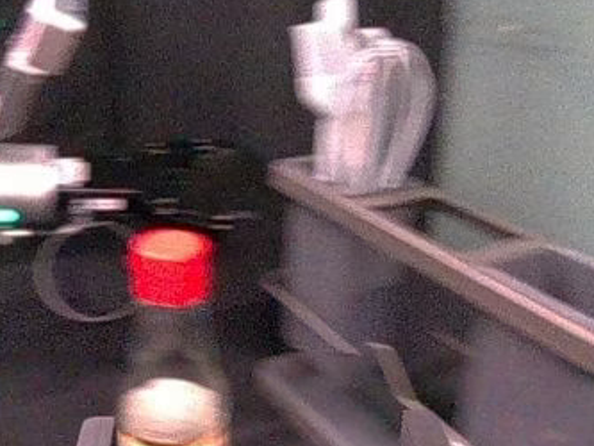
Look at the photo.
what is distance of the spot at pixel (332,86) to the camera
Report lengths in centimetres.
The estimated depth of the spot at pixel (332,86) from the camera is 39.6 centimetres.
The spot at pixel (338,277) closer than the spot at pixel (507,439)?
nope
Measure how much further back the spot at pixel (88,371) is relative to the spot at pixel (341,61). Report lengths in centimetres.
Seen from the camera, the spot at pixel (88,371) lies further off than the spot at pixel (341,61) by about 8.4 centimetres.
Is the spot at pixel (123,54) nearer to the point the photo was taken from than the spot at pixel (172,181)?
nope
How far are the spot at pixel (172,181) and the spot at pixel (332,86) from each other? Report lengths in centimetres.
From the spot at pixel (172,181) to the spot at pixel (332,86) it is 17.2 centimetres.
